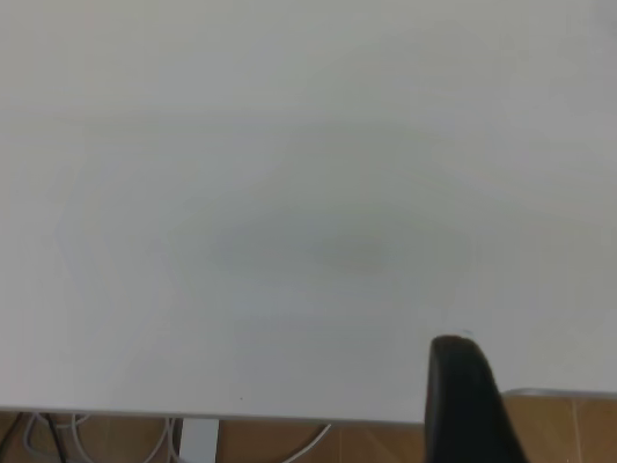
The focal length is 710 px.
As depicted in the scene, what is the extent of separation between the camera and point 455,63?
0.575 metres

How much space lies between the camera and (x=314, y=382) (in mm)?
467

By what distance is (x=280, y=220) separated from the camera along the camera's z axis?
0.517 meters

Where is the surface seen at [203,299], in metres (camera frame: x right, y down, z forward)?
(-0.073, 0.047, 0.492)

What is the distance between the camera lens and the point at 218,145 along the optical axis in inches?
21.44

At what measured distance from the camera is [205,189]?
0.529 m

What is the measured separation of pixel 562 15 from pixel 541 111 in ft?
0.329

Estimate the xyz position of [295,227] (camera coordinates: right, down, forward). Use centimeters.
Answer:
(-0.9, -0.3, 51.5)

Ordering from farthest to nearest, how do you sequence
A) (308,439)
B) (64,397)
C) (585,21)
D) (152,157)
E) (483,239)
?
1. (308,439)
2. (585,21)
3. (152,157)
4. (483,239)
5. (64,397)

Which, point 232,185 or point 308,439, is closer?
point 232,185

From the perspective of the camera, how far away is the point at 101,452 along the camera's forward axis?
118.7 cm

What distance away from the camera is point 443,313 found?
0.485 meters

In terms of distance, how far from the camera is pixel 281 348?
1.563ft

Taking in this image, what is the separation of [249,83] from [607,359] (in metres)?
0.332

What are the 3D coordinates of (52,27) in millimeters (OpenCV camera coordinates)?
(-213, -170, 595)

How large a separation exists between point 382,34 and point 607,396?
32.6 cm

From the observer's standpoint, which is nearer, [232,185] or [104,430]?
[232,185]

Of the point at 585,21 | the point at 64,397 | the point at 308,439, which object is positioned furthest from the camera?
the point at 308,439

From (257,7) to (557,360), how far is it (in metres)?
0.369

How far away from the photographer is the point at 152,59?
0.580 meters

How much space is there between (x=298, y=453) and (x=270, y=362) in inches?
29.01

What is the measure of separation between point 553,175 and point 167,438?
874 millimetres
